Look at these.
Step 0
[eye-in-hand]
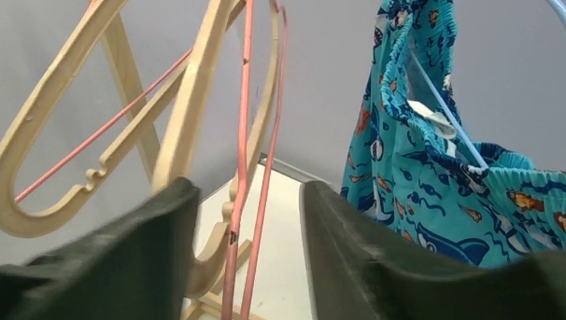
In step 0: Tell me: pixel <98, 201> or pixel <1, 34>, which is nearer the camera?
Pixel <1, 34> is the nearer one.
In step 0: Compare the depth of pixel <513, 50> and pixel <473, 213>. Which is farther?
I think pixel <513, 50>.
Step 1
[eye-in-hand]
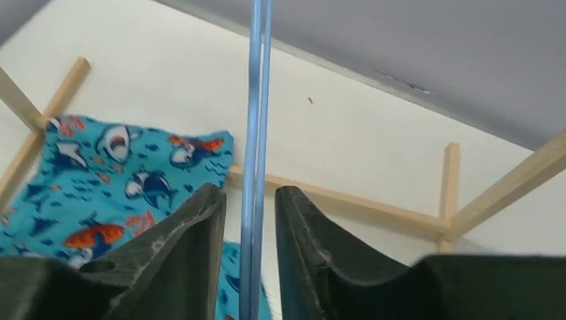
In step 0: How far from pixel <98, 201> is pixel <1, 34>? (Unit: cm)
The distance is about 31.8 cm.
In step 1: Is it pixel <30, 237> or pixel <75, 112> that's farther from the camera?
It's pixel <75, 112>.
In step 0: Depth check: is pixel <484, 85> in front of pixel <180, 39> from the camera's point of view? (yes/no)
yes
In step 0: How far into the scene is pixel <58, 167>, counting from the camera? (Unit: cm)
It's roughly 56.8 cm from the lens.
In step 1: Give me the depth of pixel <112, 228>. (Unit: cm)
Maybe 52.2 cm.
